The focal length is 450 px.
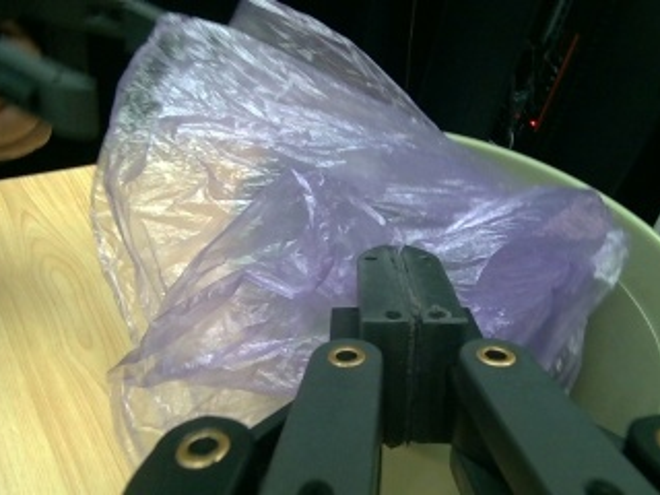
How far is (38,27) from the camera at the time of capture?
9.14 inches

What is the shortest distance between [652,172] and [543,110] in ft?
1.798

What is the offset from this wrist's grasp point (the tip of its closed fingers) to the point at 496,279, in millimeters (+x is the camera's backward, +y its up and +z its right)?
(-35, -2, 40)

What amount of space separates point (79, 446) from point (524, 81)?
2.039 meters

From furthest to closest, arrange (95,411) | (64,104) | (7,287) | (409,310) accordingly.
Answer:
(7,287) > (95,411) > (64,104) > (409,310)

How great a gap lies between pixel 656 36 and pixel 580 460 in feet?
6.077

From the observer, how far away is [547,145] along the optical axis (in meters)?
1.961

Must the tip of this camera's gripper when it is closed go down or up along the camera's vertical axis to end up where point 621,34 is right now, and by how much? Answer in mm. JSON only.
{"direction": "up", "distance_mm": 773}

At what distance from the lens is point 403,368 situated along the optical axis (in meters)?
0.080

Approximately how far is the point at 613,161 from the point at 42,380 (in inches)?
71.53

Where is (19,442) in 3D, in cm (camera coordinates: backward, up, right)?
(-29.3, -12.4, -19.6)

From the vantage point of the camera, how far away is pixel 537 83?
190.0 centimetres

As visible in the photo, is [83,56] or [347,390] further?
[83,56]

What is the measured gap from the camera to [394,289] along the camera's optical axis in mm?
91

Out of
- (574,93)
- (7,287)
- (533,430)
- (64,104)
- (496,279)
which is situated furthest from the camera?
(574,93)

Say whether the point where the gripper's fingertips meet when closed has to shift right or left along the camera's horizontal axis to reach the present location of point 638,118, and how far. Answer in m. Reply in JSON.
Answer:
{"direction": "right", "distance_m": 1.046}

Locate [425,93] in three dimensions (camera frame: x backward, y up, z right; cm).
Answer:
(-168.2, 58.4, 36.6)

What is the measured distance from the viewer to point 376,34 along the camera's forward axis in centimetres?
152.3

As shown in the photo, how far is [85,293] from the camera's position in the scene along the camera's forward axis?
395 mm

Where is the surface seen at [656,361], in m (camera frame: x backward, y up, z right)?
(-0.199, -0.054, 0.153)

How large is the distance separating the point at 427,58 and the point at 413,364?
68.08 inches

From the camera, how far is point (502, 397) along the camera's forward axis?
0.198 ft

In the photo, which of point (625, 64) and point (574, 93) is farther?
point (574, 93)

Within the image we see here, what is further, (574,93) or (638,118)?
(574,93)

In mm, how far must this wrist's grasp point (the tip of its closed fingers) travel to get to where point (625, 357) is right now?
179

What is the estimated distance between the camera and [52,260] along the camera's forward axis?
419 millimetres

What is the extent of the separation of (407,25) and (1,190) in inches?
54.32
